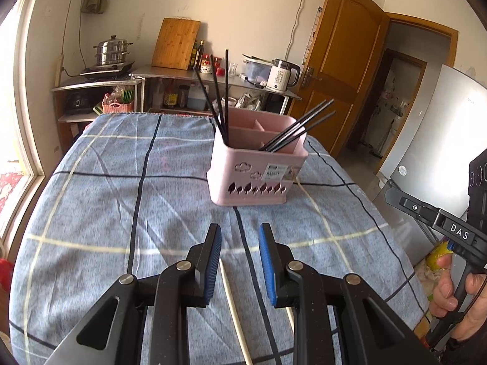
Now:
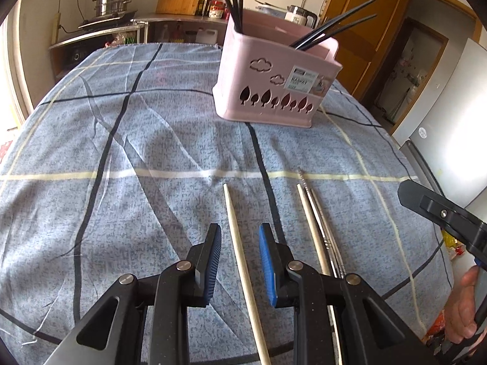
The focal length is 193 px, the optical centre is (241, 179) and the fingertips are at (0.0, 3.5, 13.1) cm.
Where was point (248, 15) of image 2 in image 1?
[233, 116]
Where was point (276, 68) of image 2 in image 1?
[254, 167]
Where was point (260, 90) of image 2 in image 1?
[243, 184]
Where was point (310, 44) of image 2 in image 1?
[280, 145]
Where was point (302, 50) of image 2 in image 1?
[274, 151]
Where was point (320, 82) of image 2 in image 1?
[290, 171]
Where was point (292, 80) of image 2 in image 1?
[267, 174]
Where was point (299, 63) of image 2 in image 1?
[272, 161]
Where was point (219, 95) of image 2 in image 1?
[212, 185]
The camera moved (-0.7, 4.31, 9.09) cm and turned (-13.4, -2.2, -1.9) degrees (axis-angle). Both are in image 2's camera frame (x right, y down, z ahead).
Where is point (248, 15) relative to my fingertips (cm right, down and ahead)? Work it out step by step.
Same point in image 1: (233, 116)
Lens distortion: too large to triangulate
Estimated depth ≈ 19.3 cm
Right of the camera ≈ 0.9 cm
Down from the camera ≈ -22.6 cm
From the fingertips = (right, down, depth) - fingertips = (0.9, -22.6, 19.3) - (0.0, 3.5, 13.1) = (0.9, -26.1, 6.2) cm
Between the fingers? no
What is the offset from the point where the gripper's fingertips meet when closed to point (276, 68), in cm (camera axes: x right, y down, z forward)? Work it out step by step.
Same point in image 1: (254, 167)
Lens distortion: too large to triangulate
Estimated depth ≈ 19.1 cm
Right of the camera ≈ 4.0 cm
Down from the camera ≈ -12.8 cm
From the fingertips = (right, down, depth) - fingertips = (4.0, -12.8, 19.1) - (0.0, 3.5, 13.1) = (4.0, -16.3, 6.0) cm
Between the fingers? no
